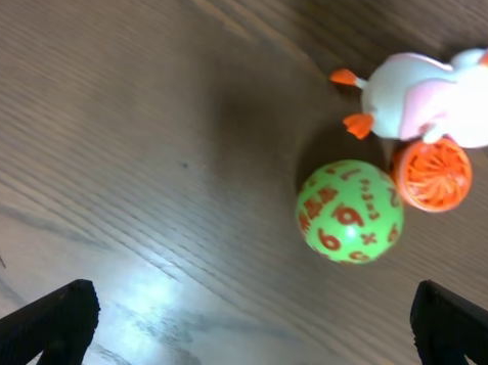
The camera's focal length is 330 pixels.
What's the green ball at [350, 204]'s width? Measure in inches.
2.4 in.
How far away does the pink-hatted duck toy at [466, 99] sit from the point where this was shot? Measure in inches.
8.2 in.
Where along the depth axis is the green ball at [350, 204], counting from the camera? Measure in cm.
18.6 cm.
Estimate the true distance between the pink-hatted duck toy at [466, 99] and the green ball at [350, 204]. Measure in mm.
105 mm.
